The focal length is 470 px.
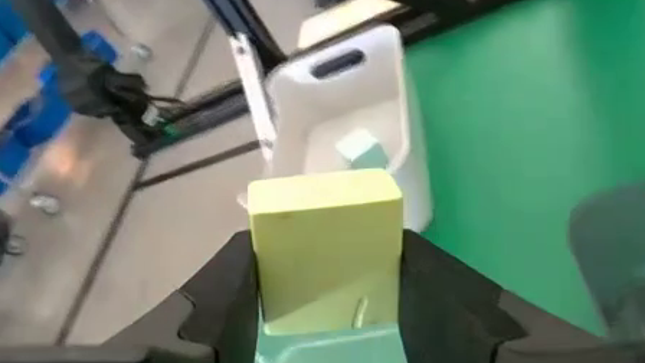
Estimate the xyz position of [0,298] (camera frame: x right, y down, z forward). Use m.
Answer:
(-1.746, 0.639, 2.355)

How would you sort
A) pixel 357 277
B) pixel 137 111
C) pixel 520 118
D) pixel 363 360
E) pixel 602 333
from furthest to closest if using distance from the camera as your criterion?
pixel 137 111 → pixel 520 118 → pixel 363 360 → pixel 602 333 → pixel 357 277

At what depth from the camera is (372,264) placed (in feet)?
0.316

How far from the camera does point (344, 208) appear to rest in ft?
0.301

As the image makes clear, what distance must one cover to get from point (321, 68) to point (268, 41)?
0.112 meters

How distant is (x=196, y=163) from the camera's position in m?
2.268

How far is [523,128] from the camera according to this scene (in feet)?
1.269

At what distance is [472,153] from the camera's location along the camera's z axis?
394 mm

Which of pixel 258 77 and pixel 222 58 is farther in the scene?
pixel 222 58

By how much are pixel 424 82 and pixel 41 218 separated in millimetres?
2994

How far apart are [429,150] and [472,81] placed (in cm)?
8.6

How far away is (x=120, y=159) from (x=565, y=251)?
2.847 meters

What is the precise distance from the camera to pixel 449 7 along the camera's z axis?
50.5 cm

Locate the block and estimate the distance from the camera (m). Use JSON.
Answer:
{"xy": [326, 234], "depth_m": 0.093}

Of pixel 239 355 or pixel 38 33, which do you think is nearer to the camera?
pixel 239 355

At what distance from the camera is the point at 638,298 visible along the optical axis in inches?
10.72

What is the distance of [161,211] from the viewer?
7.024ft

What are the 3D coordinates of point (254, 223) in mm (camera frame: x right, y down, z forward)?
(-14, 8, 91)
